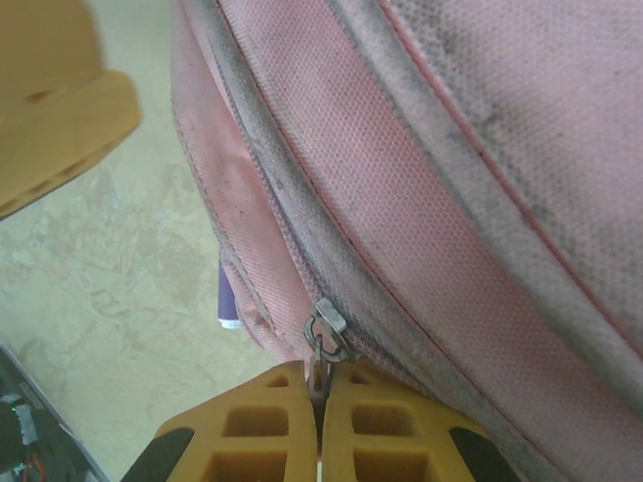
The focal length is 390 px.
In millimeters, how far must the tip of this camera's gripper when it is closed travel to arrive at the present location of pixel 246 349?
132

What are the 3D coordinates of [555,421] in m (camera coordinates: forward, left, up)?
(0.068, -0.041, -0.032)

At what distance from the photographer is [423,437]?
0.061 meters

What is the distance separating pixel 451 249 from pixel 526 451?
0.040 metres

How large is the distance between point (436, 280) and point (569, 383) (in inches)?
1.09

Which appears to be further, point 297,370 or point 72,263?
point 72,263

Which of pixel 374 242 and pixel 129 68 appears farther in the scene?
pixel 129 68

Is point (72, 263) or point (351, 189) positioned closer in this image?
point (351, 189)

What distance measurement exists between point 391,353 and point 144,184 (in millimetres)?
228

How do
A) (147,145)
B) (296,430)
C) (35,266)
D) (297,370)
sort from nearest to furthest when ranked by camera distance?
(296,430) → (297,370) → (147,145) → (35,266)

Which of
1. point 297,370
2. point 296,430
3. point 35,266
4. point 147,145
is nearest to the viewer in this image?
point 296,430

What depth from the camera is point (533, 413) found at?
0.069 metres

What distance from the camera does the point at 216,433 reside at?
0.203 feet

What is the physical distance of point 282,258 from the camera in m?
0.094

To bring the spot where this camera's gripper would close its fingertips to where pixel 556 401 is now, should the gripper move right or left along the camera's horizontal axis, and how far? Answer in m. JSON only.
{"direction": "right", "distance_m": 0.039}

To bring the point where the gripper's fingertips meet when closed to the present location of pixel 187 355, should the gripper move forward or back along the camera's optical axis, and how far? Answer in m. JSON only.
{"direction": "forward", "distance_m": 0.151}

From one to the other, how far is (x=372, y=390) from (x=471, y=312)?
0.024 metres

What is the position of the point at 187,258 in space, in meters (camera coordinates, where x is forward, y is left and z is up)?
(0.239, 0.083, -0.011)

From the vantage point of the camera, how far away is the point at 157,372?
0.863ft

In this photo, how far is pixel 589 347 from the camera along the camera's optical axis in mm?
64

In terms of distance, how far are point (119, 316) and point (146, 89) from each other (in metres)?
0.161

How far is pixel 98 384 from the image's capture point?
307 millimetres

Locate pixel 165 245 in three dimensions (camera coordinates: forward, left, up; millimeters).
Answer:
(250, 101, -4)

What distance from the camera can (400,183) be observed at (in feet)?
0.246

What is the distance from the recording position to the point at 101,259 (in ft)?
0.963

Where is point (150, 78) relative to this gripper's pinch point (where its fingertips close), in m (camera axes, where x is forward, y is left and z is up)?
(0.154, 0.111, 0.138)
